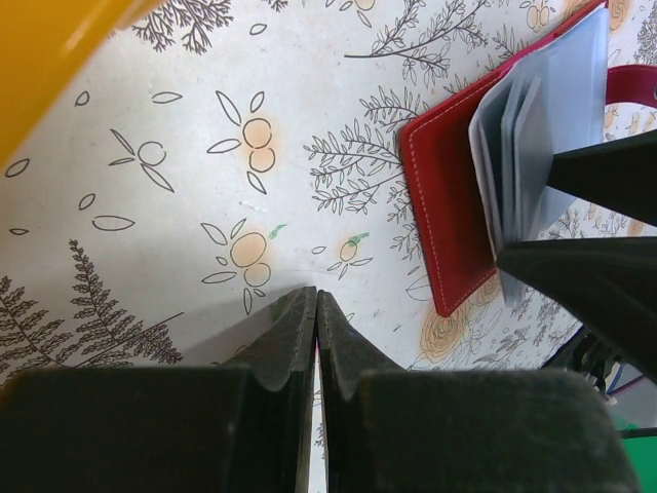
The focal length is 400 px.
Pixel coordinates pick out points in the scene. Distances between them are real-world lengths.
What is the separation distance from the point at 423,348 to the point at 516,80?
132mm

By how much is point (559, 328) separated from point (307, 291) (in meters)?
0.262

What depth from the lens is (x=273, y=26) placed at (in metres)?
0.115

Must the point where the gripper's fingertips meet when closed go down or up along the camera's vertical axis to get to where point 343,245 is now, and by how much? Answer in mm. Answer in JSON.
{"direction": "up", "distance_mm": 20}

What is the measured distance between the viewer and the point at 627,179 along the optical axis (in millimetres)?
177

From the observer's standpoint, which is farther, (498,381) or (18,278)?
(18,278)

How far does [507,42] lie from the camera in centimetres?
17.8

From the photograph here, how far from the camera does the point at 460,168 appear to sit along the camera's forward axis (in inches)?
7.04

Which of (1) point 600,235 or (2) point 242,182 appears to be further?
(1) point 600,235

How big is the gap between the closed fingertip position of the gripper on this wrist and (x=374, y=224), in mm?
38

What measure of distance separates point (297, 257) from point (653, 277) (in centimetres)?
11.9

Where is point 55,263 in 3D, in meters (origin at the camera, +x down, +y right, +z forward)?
(0.003, -0.067, 0.100)

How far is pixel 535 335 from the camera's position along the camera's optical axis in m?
0.287

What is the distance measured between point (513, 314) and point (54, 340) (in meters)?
0.248

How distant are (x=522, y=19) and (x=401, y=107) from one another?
0.083 meters

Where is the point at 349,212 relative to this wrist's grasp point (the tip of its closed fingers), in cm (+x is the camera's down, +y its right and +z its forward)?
(-3.2, 1.3, 0.2)

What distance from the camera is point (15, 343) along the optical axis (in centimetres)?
10.0

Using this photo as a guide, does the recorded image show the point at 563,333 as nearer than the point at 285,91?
No

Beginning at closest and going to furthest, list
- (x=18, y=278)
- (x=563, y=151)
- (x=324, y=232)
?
1. (x=18, y=278)
2. (x=324, y=232)
3. (x=563, y=151)

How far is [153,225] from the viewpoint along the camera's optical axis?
0.111m

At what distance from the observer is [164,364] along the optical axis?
128 mm

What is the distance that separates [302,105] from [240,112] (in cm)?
2.1

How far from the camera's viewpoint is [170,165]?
0.359 feet

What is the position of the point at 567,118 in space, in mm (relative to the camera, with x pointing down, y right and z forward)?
(-67, 126, 203)

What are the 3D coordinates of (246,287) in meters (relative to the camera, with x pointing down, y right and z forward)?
(0.012, -0.025, 0.135)

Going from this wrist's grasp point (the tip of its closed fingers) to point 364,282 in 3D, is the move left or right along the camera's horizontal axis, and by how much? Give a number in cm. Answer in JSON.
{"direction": "right", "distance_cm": 2.0}

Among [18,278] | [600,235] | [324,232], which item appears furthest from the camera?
[600,235]
